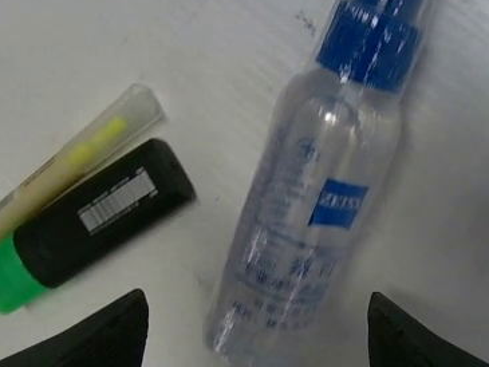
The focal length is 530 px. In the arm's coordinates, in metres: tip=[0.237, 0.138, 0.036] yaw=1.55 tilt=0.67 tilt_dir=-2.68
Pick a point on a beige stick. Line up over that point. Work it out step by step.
Beige stick: pixel (56, 172)
Spot straight below the gripper: (255, 304)
Error right in the image ~ -0.085 m
Error up in the image ~ 0.030 m
Image right, in the arm's axes = (cos(yaw), sin(yaw)) = (cos(1.55), sin(1.55)) = (0.021, 1.000)
Image up, in the arm's axes = (-sin(yaw), cos(yaw)) = (-1.000, 0.021)
Move = error right * image right + error up * image up = -0.085 * (0.021, 1.000) + 0.030 * (-1.000, 0.021) = (-0.032, -0.084) m
New position = tip + move = (0.237, 0.138) + (-0.032, -0.084) = (0.205, 0.054) m
Length of the move = sqrt((-0.032)**2 + (-0.084)**2) = 0.090 m
Lined up before moving (within 0.02 m)? 0.090 >= 0.02, so no
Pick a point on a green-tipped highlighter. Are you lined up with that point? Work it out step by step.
Green-tipped highlighter: pixel (75, 239)
Spot straight below the gripper: (255, 304)
Error right in the image ~ -0.075 m
Error up in the image ~ 0.007 m
Image right, in the arm's axes = (cos(yaw), sin(yaw)) = (cos(1.55), sin(1.55)) = (0.021, 1.000)
Image up, in the arm's axes = (-sin(yaw), cos(yaw)) = (-1.000, 0.021)
Move = error right * image right + error up * image up = -0.075 * (0.021, 1.000) + 0.007 * (-1.000, 0.021) = (-0.009, -0.075) m
New position = tip + move = (0.237, 0.138) + (-0.009, -0.075) = (0.228, 0.063) m
Length of the move = sqrt((-0.009)**2 + (-0.075)**2) = 0.076 m
Lined up (within 0.02 m)? 0.076 >= 0.02, so no
